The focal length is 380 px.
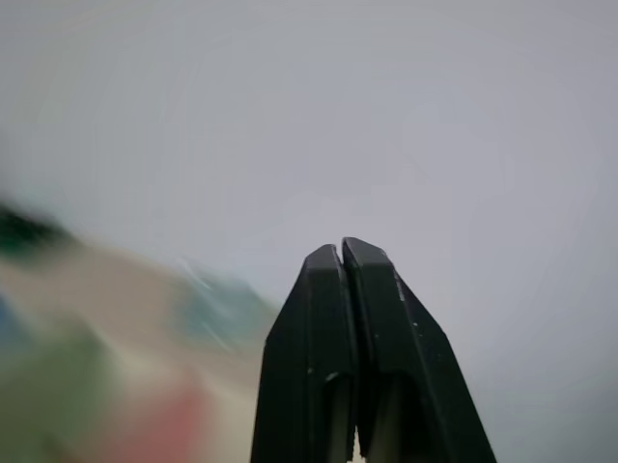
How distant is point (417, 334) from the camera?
64mm

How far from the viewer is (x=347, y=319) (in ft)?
0.22

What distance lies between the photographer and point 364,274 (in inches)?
2.86

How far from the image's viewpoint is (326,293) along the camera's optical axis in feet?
0.23

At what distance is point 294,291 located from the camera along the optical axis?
75 millimetres

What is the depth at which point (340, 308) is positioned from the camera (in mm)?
68

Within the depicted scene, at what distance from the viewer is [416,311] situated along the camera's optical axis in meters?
0.07

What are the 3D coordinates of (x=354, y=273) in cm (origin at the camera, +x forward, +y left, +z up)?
(7.4, -1.0, -0.8)

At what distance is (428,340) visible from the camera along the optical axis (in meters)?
0.06

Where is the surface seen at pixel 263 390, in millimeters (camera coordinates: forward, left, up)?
(60, 6, -25)

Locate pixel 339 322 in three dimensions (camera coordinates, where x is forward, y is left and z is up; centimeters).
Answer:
(6.6, -0.6, -1.6)

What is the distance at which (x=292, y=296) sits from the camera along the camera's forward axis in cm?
7.4
